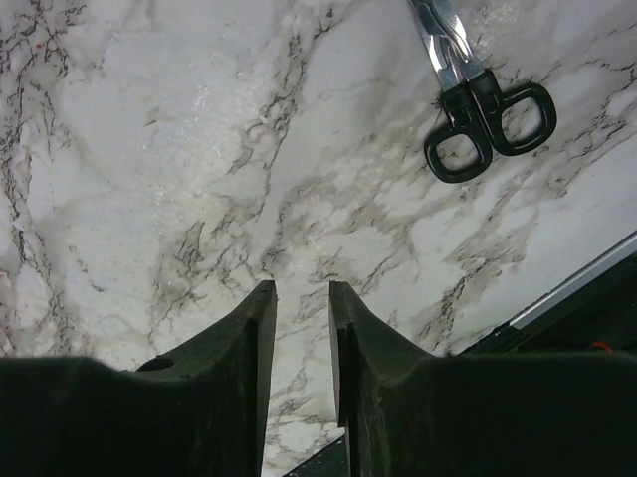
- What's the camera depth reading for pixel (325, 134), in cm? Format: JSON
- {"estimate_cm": 20.6}
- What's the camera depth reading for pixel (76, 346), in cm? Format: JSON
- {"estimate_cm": 32.9}
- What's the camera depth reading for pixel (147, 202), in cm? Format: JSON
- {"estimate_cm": 24.0}
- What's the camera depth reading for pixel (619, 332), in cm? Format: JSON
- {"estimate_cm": 25.7}
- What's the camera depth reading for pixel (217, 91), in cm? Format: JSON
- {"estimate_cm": 19.9}
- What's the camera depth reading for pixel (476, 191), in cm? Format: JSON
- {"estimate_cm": 21.5}
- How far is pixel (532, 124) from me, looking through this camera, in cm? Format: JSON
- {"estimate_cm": 19.2}
